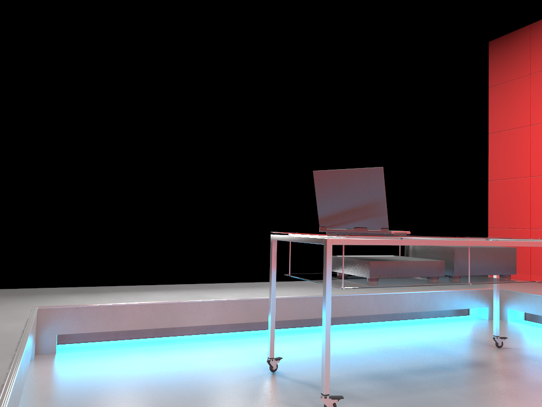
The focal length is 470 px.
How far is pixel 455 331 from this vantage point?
335 cm

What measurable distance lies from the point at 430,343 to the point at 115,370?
1.90 meters

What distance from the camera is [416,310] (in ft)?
11.6

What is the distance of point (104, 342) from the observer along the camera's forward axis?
2.80 metres

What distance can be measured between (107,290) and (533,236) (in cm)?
384

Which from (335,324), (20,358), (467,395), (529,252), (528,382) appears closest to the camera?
(20,358)

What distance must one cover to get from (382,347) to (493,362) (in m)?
0.60

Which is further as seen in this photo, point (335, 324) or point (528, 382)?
point (335, 324)

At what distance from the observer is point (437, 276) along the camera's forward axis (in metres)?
2.25

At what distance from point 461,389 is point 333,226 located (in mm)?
936

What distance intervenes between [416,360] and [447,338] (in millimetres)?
670

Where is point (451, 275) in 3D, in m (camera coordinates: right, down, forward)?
(0.89, 0.35, 2.30)

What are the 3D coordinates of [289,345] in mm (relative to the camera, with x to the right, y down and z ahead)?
(111, 858, 2844)

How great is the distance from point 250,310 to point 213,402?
111 centimetres

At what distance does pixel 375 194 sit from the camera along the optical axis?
6.55 ft

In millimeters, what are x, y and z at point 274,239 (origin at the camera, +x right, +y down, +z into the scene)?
(19, 174, 2286)

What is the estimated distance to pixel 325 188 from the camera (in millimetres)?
2131

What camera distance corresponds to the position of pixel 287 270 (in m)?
3.99

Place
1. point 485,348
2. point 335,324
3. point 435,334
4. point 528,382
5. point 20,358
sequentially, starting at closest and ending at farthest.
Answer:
point 20,358 → point 528,382 → point 485,348 → point 435,334 → point 335,324

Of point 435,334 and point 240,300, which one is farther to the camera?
point 435,334

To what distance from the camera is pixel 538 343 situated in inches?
120

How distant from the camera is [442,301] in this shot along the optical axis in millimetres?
3632
